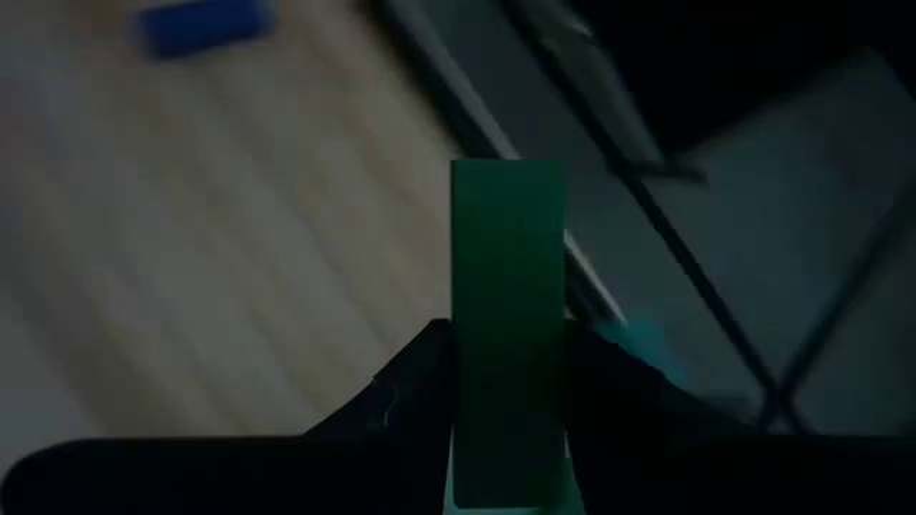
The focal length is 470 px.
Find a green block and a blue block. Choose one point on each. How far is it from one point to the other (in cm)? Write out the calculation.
Green block: pixel (507, 192), depth ≈ 9.9 cm
Blue block: pixel (186, 27), depth ≈ 28.4 cm
Gap in the image plane ≈ 22.1 cm
Depth gap = 28.4 − 9.9 = 18.5 cm
Total distance = √(gap in the image plane² + depth gap²) = √(22.1² + 18.5²) = 28.8 cm
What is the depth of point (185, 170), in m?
0.278
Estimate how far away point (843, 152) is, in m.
2.210
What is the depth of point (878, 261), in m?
2.096
